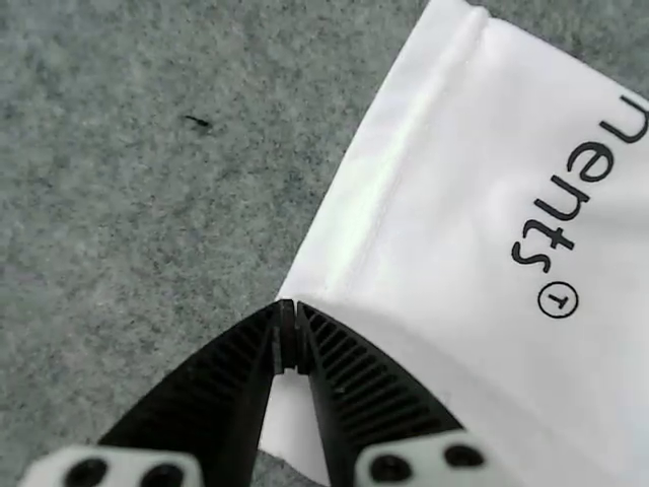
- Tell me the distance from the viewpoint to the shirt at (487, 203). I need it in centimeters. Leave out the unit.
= 13.7
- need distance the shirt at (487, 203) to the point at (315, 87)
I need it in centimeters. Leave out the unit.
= 6.2
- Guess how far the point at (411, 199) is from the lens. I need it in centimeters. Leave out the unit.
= 13.5
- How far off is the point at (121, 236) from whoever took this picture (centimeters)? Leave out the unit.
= 14.1
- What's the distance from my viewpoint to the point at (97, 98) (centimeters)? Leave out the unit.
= 14.0
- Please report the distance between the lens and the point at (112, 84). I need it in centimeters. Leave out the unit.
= 14.0
